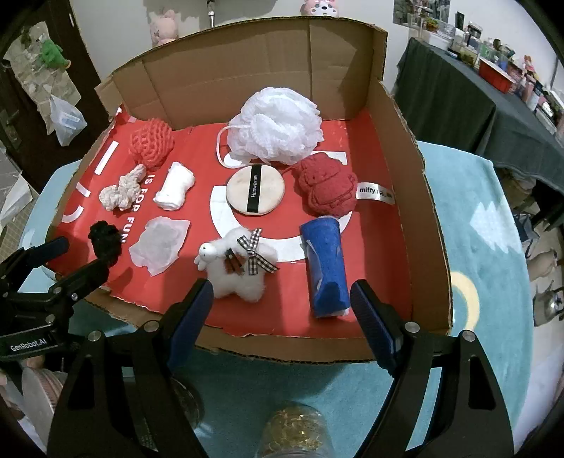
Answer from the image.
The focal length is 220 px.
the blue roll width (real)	25 mm
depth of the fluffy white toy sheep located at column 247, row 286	149 mm
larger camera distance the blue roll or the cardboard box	The cardboard box
